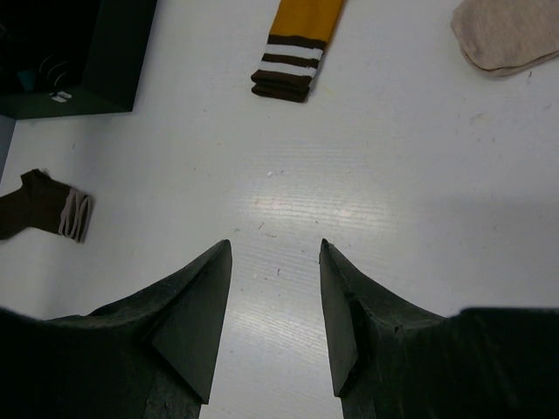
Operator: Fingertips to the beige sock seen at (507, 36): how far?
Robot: Approximately 272 mm.
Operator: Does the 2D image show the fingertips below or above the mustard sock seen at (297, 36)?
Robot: Below.
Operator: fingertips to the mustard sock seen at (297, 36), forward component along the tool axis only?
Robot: Approximately 298 mm.
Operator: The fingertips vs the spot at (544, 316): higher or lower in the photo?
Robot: Higher.
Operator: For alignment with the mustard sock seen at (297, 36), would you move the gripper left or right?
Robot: Right.
